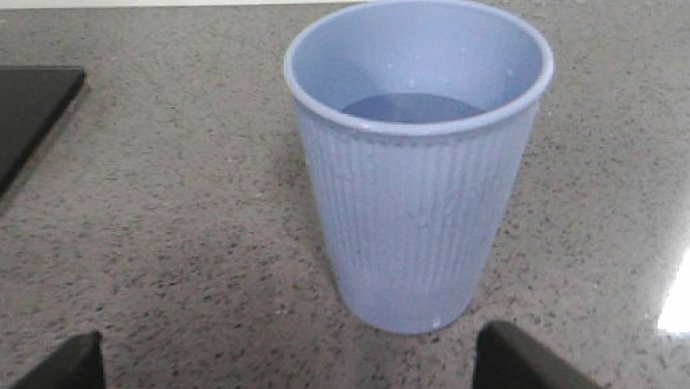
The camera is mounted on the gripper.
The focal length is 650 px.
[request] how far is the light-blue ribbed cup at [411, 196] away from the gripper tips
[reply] About 8.9 centimetres
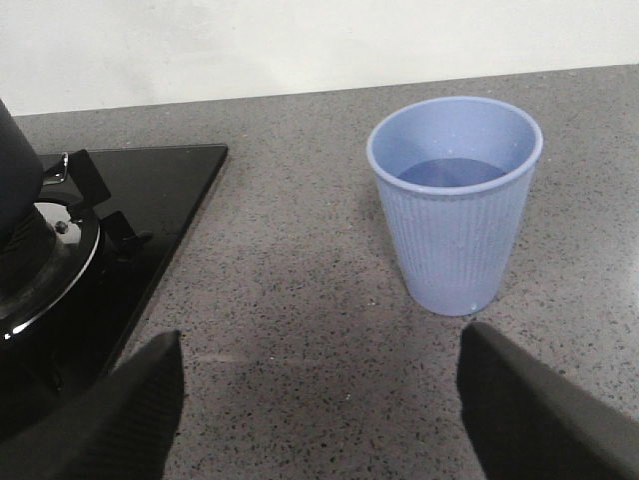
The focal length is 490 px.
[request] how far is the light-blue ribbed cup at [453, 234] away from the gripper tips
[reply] About 13.3 centimetres
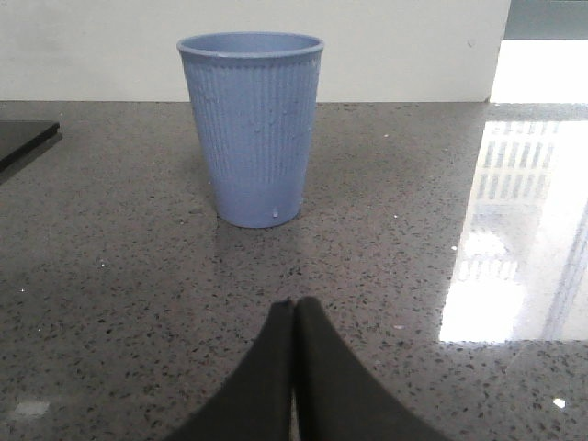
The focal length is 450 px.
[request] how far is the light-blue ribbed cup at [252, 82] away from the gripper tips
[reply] About 14.8 centimetres
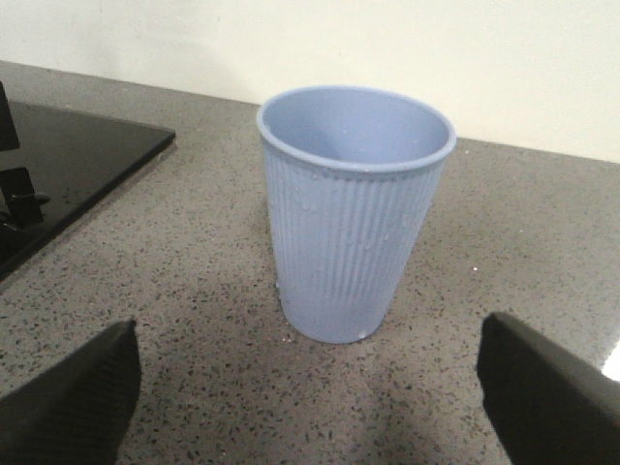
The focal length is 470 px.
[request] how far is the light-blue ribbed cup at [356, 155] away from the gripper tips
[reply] About 13.5 centimetres
